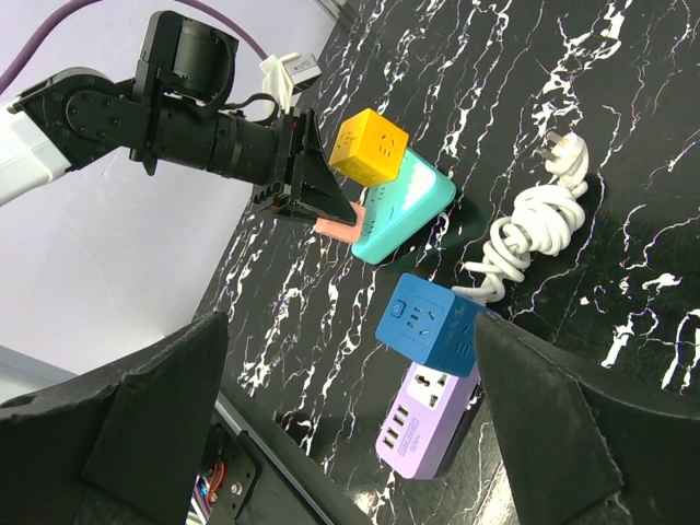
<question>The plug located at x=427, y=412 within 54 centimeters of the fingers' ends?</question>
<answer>Yes.</answer>
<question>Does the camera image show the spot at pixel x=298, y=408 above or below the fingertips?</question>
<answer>Below.</answer>
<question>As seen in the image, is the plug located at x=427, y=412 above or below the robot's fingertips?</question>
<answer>Below.</answer>
